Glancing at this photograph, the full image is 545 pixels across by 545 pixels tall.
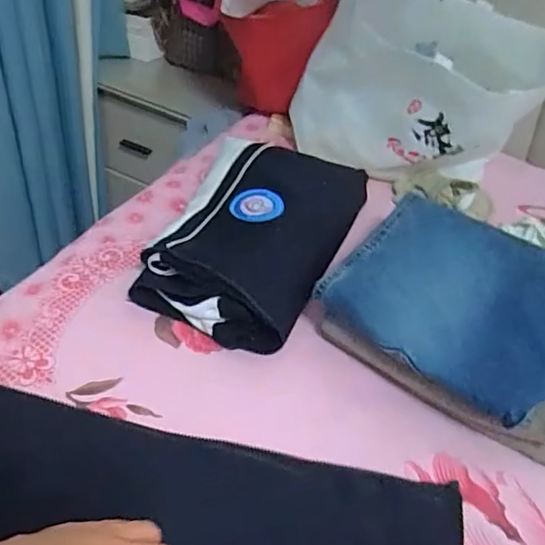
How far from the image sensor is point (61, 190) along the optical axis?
1.514 metres

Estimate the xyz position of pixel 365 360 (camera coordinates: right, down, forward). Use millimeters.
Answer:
(101, 96, 593)

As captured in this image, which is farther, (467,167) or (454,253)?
(467,167)

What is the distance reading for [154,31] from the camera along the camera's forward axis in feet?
3.767

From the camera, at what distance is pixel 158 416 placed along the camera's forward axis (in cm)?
53.4

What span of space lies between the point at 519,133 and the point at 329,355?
0.597 m

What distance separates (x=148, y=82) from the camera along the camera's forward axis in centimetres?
117.5

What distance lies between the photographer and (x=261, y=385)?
57.1 centimetres

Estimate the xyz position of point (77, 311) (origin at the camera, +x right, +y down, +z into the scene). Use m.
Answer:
(-0.222, 0.044, 0.611)

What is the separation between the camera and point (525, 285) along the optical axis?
59.2 cm

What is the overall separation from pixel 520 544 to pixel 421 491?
90mm

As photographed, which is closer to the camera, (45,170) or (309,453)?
(309,453)

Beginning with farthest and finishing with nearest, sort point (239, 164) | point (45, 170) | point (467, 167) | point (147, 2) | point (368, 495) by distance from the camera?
1. point (45, 170)
2. point (147, 2)
3. point (467, 167)
4. point (239, 164)
5. point (368, 495)

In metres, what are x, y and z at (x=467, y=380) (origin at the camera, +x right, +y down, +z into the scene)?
(0.190, 0.105, 0.532)

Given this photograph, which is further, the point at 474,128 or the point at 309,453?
the point at 474,128

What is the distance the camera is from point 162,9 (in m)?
1.143

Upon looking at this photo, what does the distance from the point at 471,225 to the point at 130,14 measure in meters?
0.857

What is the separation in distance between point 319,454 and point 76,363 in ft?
0.874

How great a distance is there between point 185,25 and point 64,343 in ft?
2.471

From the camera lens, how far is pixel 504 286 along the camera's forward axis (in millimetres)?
593

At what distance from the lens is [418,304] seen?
591mm

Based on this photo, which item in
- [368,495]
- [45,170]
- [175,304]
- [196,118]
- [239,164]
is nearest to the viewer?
[368,495]

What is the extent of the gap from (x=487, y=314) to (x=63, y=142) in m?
1.225
